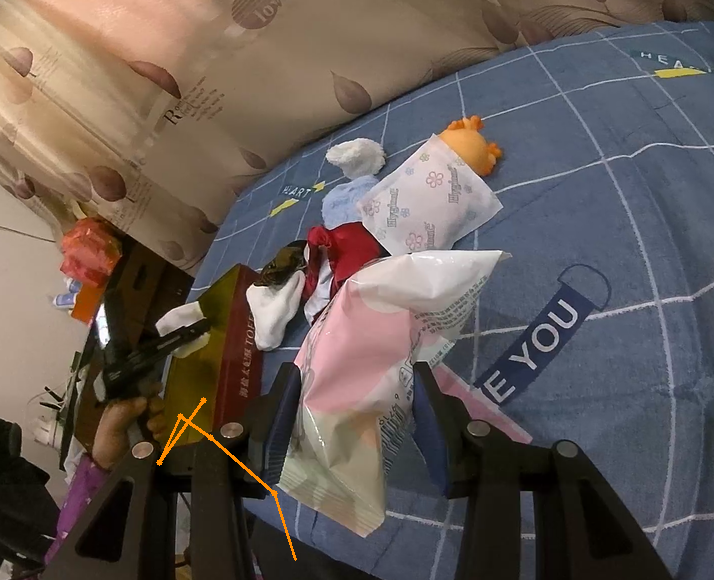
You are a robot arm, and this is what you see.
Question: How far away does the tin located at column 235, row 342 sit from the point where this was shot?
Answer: about 0.319 meters

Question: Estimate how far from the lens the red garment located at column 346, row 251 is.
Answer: about 0.249 meters

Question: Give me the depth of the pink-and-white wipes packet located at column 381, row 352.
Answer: about 0.106 meters

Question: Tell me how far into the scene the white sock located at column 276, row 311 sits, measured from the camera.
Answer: about 0.296 meters

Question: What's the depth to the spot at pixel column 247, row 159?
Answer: about 0.624 meters

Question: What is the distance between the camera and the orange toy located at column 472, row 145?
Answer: about 0.227 meters

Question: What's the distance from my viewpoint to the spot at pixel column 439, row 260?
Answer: about 0.104 meters

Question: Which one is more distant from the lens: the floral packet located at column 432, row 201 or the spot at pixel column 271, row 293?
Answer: the spot at pixel column 271, row 293

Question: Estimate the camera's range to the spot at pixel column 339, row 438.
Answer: about 0.088 meters

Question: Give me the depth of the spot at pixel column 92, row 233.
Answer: about 0.742 meters

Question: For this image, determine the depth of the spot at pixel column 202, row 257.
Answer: about 0.881 meters

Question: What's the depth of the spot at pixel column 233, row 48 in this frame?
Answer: about 0.362 meters

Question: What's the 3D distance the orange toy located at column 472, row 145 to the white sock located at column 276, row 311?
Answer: about 0.236 meters

